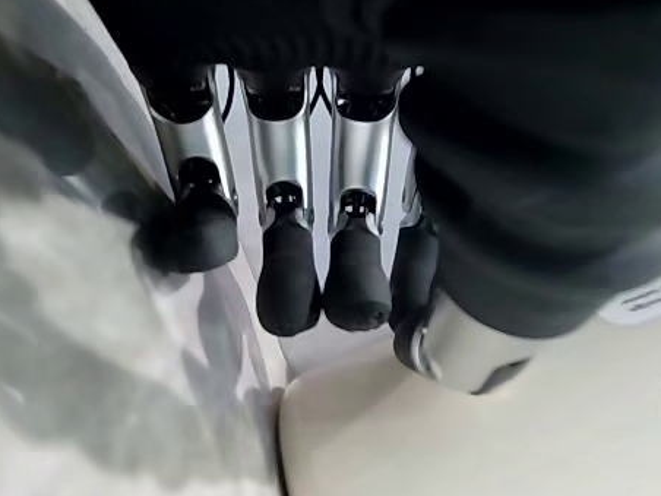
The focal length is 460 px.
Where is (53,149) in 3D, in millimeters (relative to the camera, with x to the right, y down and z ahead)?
(-47, -17, 79)

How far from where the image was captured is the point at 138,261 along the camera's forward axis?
0.320ft

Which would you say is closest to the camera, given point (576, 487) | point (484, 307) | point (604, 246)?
point (604, 246)

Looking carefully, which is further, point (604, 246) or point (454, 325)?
point (454, 325)

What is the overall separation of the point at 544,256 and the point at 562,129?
0.021 metres

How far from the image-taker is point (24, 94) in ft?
0.251

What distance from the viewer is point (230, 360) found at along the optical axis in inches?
5.19

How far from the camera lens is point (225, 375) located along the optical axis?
0.124m

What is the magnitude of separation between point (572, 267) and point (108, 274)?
0.076 meters

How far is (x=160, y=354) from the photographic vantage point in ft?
0.296

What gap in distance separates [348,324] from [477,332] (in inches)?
1.57

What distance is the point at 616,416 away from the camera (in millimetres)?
130

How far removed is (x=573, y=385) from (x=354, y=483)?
0.072 meters

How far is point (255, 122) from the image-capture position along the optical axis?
0.429 feet

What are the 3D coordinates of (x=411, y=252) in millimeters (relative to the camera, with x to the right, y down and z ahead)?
(23, 1, 130)

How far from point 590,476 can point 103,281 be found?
13.1 cm

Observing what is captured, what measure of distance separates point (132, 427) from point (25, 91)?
0.190ft

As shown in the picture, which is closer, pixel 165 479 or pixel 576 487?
pixel 165 479

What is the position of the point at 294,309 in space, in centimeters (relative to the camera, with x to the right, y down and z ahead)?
(-1.0, 1.7, 12.4)

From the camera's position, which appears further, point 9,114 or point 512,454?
point 512,454

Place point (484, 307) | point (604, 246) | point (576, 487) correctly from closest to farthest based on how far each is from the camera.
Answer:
point (604, 246) < point (484, 307) < point (576, 487)

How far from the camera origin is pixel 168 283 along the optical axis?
0.110m

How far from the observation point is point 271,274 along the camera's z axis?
0.426ft
